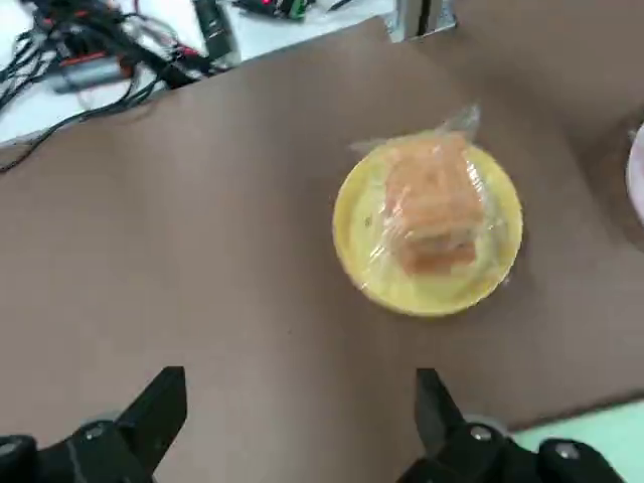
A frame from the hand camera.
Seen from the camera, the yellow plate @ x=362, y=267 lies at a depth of 40.5 cm.
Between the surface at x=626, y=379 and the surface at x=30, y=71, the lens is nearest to the surface at x=626, y=379.
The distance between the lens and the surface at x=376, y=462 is 39.0 cm.
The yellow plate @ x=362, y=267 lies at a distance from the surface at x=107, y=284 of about 29.7 cm.
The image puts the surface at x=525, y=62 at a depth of 41.8 cm.
